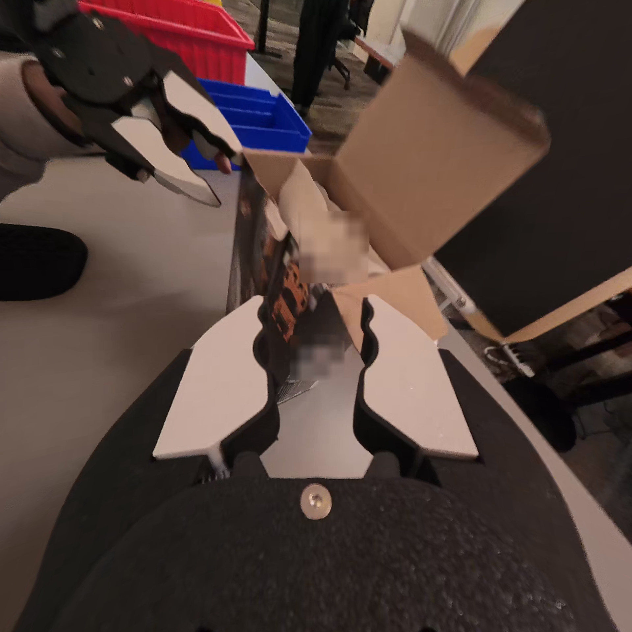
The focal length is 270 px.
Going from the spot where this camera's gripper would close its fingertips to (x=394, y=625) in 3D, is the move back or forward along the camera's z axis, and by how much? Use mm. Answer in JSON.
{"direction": "back", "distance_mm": 107}

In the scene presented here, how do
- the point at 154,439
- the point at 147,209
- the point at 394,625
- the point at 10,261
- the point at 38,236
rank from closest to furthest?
the point at 394,625, the point at 154,439, the point at 10,261, the point at 38,236, the point at 147,209

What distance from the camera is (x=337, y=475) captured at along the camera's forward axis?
1.132 ft

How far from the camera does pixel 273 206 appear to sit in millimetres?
191

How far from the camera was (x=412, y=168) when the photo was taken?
0.194 m

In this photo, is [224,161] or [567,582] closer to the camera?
[567,582]

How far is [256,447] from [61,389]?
1.217ft

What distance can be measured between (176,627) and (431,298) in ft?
0.617

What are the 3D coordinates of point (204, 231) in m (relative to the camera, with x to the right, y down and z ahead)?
(-0.213, -0.160, 0.506)

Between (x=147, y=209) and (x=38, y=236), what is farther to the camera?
(x=147, y=209)

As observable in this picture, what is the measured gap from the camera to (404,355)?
0.089 meters

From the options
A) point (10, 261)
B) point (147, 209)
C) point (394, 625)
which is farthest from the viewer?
point (147, 209)

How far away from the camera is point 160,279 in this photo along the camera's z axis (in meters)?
0.424

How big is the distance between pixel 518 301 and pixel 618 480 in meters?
1.850

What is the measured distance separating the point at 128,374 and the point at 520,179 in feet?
1.721

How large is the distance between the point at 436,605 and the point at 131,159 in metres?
0.299

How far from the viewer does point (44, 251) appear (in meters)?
0.377

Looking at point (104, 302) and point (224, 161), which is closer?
point (224, 161)

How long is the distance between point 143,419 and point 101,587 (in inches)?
1.35

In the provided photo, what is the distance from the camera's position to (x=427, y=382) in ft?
0.259

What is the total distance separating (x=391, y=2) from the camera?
3.737 m

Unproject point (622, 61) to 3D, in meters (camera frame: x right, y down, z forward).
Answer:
(0.283, -0.235, 0.245)

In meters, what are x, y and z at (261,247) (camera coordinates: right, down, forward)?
(-0.044, -0.055, 0.215)

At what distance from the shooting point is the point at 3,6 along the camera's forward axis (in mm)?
174

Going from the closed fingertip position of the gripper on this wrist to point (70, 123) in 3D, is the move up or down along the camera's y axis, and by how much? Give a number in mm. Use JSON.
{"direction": "up", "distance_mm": 165}

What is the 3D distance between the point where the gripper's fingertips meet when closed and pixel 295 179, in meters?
0.142

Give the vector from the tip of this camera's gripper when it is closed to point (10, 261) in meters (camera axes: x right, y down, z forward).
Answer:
(-0.410, -0.065, 0.212)
